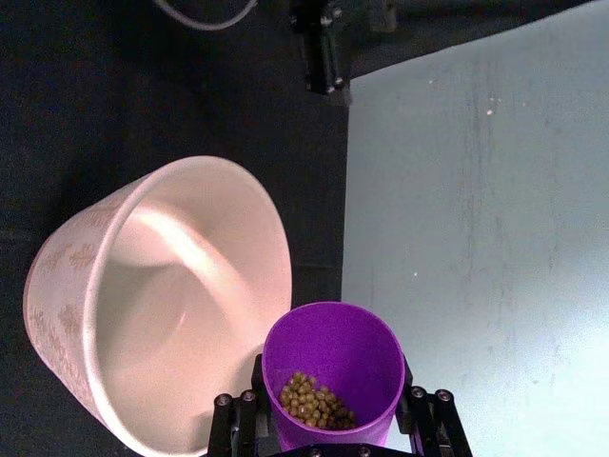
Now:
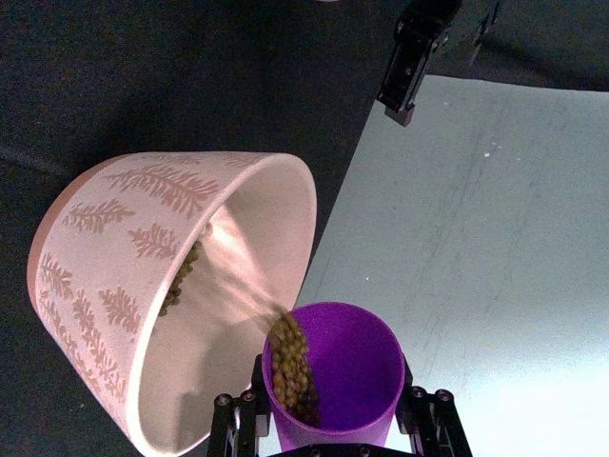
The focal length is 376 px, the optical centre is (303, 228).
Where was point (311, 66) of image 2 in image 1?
[257, 90]
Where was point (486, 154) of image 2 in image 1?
[489, 112]
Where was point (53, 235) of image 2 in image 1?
[31, 288]
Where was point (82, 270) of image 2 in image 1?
[47, 303]
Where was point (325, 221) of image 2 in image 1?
[341, 229]
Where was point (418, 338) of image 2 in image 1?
[489, 316]
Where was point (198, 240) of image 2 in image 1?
[185, 269]
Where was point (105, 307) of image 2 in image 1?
[62, 324]
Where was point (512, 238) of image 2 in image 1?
[548, 183]
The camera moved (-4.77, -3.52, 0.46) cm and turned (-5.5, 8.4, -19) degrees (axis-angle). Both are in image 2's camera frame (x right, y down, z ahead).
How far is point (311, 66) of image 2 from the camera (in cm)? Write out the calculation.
Match in image 1: (257, 90)
Lens distortion: small
Without the rotation = (257, 90) rotated by (5.5, -8.4, 19) degrees = (255, 27)
Shift in x = 255 - 311 = -56 px
Pixels from centre = 255 - 303 = -48 px
Depth = (focal length · move right - pixels from centre · move ahead) / shift = (376 · (-4.77) - (-48) · 0.46) / (-56) = (-1793.52 - (-22.08)) / (-56) = -1771.44 / (-56) = 31.6 cm
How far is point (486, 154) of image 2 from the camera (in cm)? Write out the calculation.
Match in image 1: (489, 112)
Lens distortion: small
Without the rotation = (489, 112) rotated by (5.5, -8.4, 19) degrees = (461, 137)
Shift in x = 461 - 486 = -25 px
Pixels from centre = 461 - 303 = 158 px
Depth = (focal length · move right - pixels from centre · move ahead) / shift = (376 · (-4.77) - 158 · 0.46) / (-25) = (-1793.52 - 72.68) / (-25) = -1866.2 / (-25) = 74.6 cm
